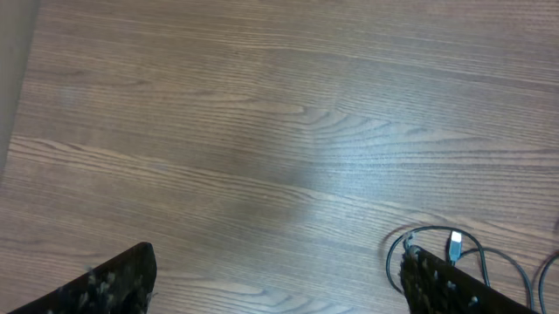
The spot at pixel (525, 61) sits 419 millimetres from the camera.
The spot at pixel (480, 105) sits 420 millimetres from the camera.
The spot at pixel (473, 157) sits 417 millimetres from the camera.
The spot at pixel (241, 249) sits 433 millimetres from the camera.
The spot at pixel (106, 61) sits 464 millimetres from the camera.
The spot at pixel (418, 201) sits 419 millimetres from the camera.
